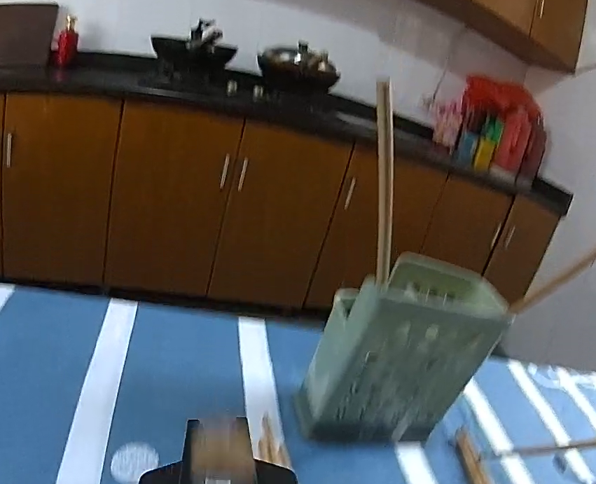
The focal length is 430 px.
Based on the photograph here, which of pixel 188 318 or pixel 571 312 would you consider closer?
pixel 188 318

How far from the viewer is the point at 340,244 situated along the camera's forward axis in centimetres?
162.4

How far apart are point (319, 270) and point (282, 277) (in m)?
0.15

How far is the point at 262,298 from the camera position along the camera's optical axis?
164.4 centimetres

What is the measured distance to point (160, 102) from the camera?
1241 millimetres

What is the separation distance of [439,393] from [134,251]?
1.28m

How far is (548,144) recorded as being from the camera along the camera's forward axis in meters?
1.99

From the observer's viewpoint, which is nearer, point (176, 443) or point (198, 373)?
point (176, 443)

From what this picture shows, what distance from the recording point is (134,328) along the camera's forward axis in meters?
0.38

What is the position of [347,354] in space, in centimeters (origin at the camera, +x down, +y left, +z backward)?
(7.6, -3.5, -29.0)

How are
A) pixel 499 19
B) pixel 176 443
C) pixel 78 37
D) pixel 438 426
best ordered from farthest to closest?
pixel 499 19 > pixel 78 37 > pixel 438 426 > pixel 176 443

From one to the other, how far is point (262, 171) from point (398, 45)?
1.09 meters

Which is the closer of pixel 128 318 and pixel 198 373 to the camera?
pixel 198 373

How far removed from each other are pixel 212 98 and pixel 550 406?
3.959ft

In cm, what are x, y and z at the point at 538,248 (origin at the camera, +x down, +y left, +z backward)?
(-2.4, -119.1, -190.6)

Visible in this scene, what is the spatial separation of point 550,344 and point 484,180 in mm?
850

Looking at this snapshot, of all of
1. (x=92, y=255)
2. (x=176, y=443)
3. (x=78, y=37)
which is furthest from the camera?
(x=78, y=37)

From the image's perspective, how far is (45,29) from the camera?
56.31 inches

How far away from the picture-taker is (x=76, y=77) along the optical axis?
4.181 feet

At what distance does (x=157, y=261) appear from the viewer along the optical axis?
4.768 ft

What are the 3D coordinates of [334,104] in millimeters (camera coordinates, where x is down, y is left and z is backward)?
(-646, -186, -1967)

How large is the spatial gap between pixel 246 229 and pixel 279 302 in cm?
34.6

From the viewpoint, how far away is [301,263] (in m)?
1.62
